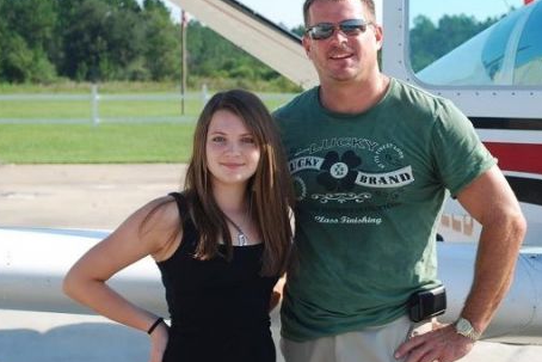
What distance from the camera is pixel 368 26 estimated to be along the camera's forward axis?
2.02 metres

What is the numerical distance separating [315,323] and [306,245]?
0.66 ft

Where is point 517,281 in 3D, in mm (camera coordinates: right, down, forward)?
(840, 342, 2738)

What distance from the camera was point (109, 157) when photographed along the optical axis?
15865 millimetres

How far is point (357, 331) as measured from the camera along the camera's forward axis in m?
2.05

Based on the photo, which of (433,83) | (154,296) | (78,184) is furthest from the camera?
(78,184)

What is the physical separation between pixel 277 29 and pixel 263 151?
2383 mm

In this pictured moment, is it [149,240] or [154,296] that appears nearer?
[149,240]

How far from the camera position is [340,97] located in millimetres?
2051

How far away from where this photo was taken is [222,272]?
1.96 meters

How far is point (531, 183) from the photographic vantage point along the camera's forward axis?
3248 mm

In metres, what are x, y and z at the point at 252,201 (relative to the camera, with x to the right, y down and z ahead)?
(-0.05, 0.05, 2.07)

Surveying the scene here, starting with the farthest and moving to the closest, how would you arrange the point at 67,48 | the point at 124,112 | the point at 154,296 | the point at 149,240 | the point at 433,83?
the point at 67,48 → the point at 124,112 → the point at 433,83 → the point at 154,296 → the point at 149,240

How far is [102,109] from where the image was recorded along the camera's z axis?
33466 millimetres

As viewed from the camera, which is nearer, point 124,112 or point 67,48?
point 124,112

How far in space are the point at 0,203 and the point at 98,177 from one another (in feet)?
9.27

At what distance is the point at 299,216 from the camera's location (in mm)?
2148

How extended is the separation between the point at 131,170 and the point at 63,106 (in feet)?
72.9

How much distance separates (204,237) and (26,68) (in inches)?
2730

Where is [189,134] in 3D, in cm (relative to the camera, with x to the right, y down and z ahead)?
(-217, -124, 2151)

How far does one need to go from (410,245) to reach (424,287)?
4.9 inches

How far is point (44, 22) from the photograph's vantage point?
256ft
